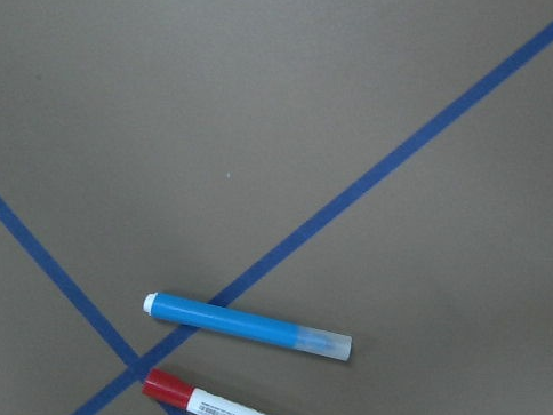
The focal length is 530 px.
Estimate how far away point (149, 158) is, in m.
0.34
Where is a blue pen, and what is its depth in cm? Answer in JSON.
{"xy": [160, 305], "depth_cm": 33.0}
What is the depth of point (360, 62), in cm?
33.5
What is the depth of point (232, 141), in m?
0.34
